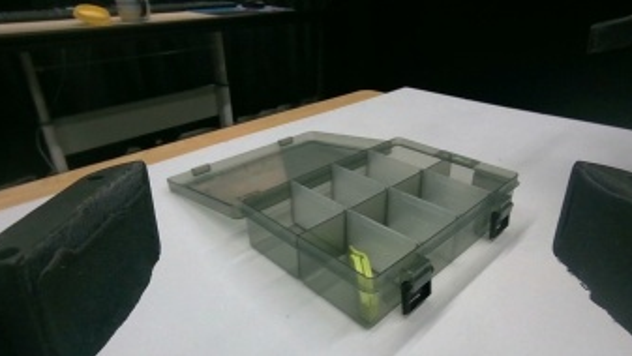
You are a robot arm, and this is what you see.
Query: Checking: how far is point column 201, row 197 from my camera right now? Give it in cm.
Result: 38.0
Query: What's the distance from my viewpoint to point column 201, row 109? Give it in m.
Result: 2.096
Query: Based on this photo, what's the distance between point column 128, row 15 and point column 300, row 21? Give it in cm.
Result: 63.4
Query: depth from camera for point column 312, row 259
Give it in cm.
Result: 26.4
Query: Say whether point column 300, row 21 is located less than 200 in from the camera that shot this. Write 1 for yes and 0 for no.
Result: 1
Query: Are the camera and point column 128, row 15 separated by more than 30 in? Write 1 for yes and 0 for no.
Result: 1
